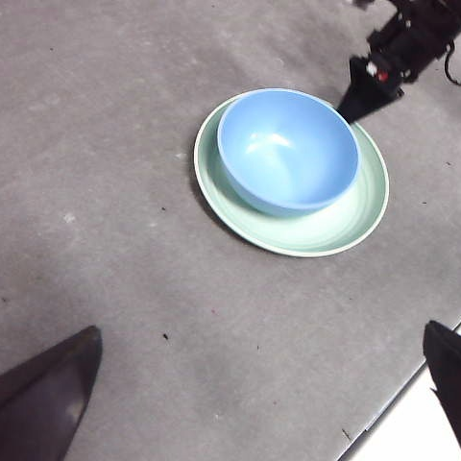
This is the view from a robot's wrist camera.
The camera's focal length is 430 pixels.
Compute the distance along the gripper's forward axis from the finger tips to the green plate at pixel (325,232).
=> 30.2 cm
In this picture, how far from the camera is the blue bowl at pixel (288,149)?
=> 47.2 cm
Measure the sideways offset of the green plate from the jaws.
=> right 5.9 cm
What's the sideways correction so the jaws line up with the blue bowl?
=> right 2.5 cm
